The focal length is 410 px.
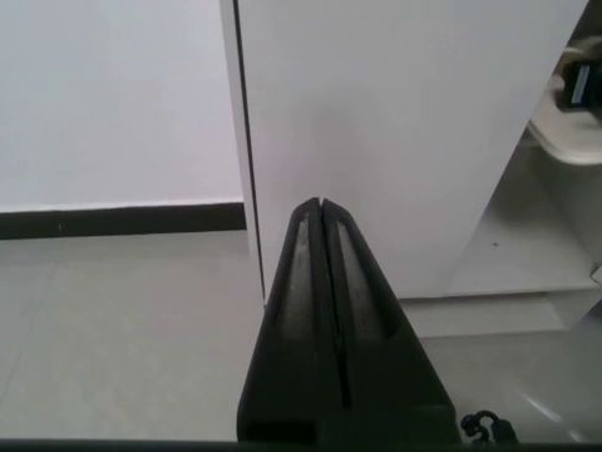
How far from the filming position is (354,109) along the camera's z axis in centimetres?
30.5

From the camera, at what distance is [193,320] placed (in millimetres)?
616

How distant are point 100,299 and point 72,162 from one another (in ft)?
0.711

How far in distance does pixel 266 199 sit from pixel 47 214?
1.613ft

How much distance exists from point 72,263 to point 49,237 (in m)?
0.074

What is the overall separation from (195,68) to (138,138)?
142mm

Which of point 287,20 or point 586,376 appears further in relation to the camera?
point 586,376

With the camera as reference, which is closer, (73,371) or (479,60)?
(479,60)

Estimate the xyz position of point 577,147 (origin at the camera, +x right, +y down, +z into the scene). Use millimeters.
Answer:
(232, -66, 349)

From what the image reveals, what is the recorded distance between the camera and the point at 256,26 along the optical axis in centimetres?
25.4

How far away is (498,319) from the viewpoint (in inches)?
24.84

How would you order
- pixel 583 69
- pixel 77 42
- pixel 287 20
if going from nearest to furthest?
pixel 287 20
pixel 583 69
pixel 77 42

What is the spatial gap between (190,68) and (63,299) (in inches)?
16.22

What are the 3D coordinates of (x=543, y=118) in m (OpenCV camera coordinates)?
(0.216, -0.096, 0.369)

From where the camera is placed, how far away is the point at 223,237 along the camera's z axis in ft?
2.312

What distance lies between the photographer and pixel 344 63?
27.7cm

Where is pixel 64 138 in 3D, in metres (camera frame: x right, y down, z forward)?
(-0.344, -0.127, 0.577)

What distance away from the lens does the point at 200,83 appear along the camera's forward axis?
1.747 ft

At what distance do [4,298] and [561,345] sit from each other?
871mm

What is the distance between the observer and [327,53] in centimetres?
27.1

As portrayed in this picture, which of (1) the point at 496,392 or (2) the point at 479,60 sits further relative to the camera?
(1) the point at 496,392

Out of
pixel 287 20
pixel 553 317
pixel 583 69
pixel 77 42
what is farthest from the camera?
pixel 553 317

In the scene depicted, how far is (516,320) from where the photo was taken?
2.075ft
